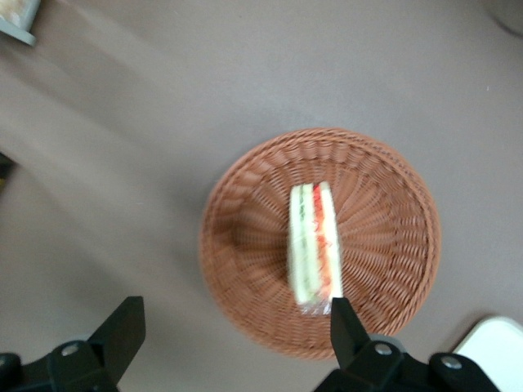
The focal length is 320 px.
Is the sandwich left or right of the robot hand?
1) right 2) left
1)
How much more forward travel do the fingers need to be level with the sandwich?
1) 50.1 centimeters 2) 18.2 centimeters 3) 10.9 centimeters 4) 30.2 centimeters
2)
